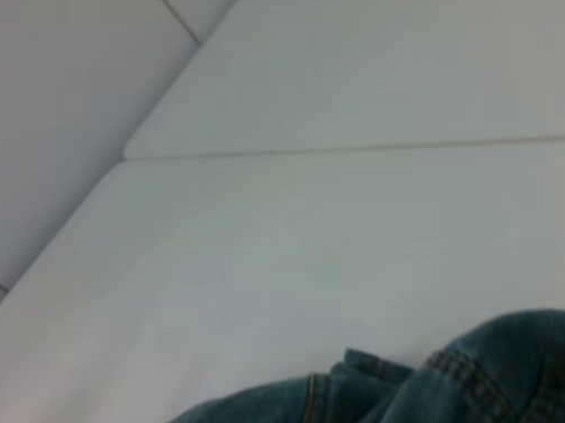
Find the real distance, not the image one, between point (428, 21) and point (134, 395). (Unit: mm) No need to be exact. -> 389 mm
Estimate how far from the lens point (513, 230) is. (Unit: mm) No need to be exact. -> 378 mm
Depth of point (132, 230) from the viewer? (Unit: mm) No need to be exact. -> 658 mm
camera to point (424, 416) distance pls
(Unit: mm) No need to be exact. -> 234 mm
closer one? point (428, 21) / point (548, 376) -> point (548, 376)
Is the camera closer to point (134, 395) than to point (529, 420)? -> no
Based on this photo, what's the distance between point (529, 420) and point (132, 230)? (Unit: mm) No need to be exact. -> 480 mm
